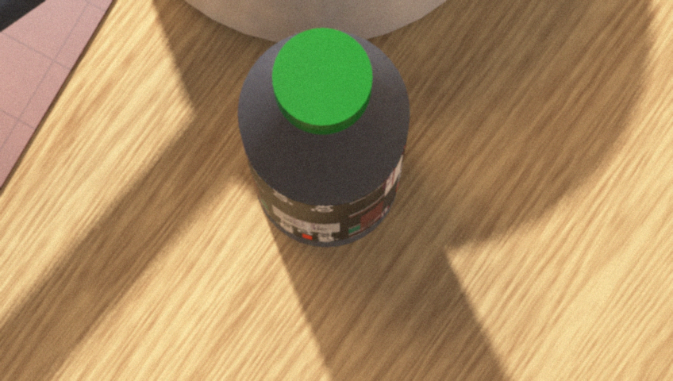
depth at the bottle located at <324, 135>: 20.6 in
measured depth of the surface at <377, 321>: 25.7 in
the surface at <209, 178> z-depth: 26.1 in
